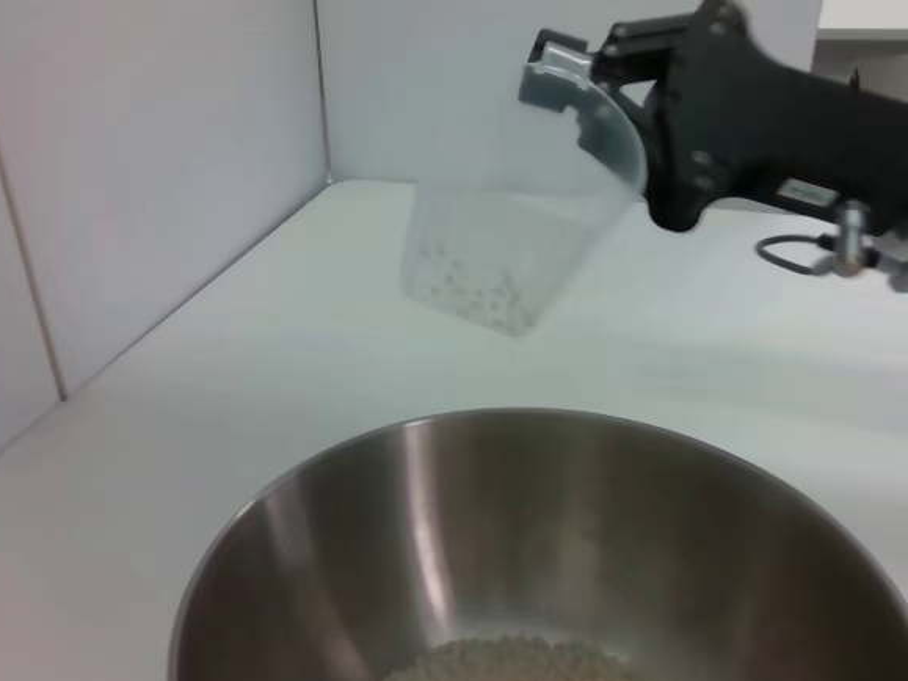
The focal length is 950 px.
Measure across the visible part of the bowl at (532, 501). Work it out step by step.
Actual span ~ 22.7 cm
Opposite edges: (192, 580), (888, 580)
Apparent span = 888 - 192 = 696 px
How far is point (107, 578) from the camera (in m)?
0.449
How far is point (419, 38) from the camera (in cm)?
80.4
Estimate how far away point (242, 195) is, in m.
0.743
